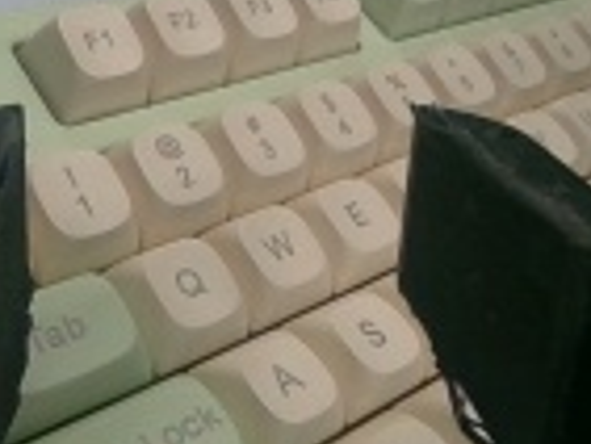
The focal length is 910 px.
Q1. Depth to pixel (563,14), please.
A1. 9.6 in.

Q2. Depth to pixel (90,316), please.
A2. 4.9 in.

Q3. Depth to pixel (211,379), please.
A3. 5.1 in.

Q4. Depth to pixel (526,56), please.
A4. 8.3 in.

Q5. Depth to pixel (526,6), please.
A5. 9.4 in.

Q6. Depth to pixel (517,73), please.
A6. 8.1 in.

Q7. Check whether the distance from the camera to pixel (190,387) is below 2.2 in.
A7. No.

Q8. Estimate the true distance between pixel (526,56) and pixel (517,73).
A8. 0.3 in.

